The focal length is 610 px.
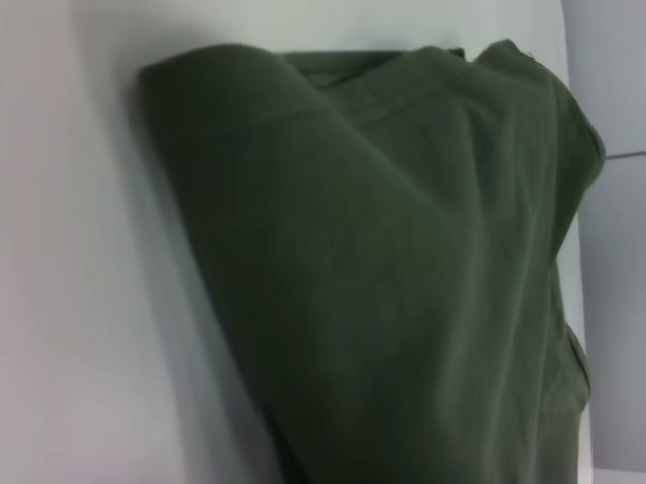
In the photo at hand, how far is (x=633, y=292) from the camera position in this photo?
74.8 centimetres

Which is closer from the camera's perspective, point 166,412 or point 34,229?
point 34,229

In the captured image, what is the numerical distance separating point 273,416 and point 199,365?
0.037 m

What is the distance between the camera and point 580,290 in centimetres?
73.8

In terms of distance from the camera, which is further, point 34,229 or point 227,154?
point 227,154

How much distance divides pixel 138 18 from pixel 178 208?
4.4 cm

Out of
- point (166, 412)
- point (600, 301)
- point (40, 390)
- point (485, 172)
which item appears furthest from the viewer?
point (600, 301)

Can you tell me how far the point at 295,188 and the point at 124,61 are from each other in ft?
0.157

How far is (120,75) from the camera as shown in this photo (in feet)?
0.443

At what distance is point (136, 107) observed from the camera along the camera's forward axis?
138mm

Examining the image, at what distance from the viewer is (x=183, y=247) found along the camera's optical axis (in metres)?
0.148

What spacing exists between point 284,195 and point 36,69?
59 millimetres

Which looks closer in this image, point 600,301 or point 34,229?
point 34,229

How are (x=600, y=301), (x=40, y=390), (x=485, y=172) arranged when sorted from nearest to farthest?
(x=40, y=390)
(x=485, y=172)
(x=600, y=301)

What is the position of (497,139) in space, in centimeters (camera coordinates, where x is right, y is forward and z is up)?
(6.8, 23.1, 4.0)

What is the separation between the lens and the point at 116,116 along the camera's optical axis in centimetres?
13.3

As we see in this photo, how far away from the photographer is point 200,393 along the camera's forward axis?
149 millimetres

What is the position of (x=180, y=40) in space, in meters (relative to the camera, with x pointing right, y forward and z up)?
(-0.033, 0.152, 0.050)

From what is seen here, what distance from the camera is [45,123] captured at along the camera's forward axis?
4.66 inches

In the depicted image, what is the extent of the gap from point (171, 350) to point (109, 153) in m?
0.046

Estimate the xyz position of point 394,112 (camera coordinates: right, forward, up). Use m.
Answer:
(0.026, 0.207, 0.045)

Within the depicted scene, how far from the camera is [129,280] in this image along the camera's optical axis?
133 mm

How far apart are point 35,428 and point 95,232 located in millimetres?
39
